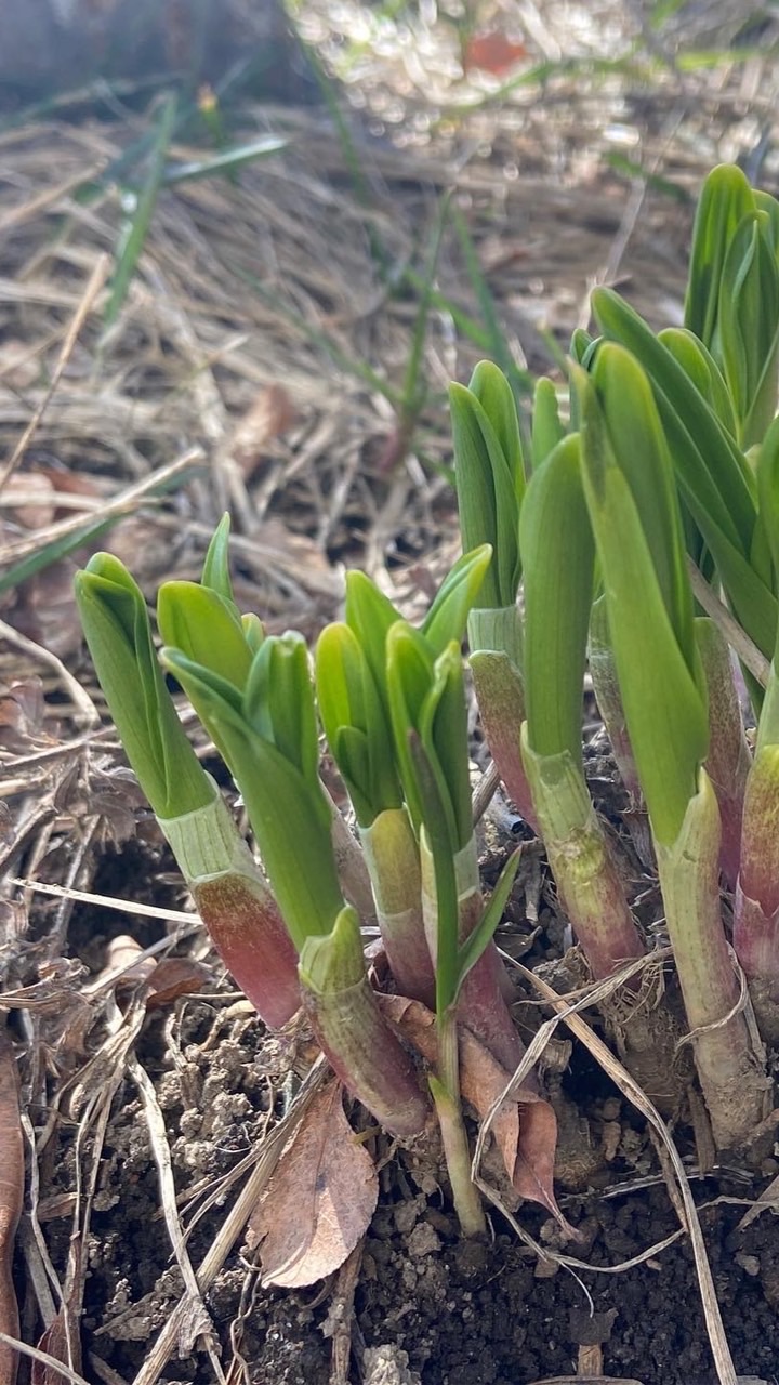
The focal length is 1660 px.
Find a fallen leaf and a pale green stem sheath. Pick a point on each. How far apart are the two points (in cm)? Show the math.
Fallen leaf: at (483, 1091), depth ≈ 24.8 cm
Pale green stem sheath: at (709, 974), depth ≈ 23.8 cm
Offset across the image ≈ 3.7 cm
Depth offset = 24.8 - 23.8 = 1.0 cm
Total distance = √(offset across the image² + depth offset²) = √(3.7² + 1.0²) = 3.8 cm
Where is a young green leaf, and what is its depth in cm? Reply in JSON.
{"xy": [645, 587], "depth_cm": 20.2}
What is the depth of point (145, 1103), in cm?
28.5
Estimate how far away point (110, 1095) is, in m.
0.29
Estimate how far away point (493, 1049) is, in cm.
25.2
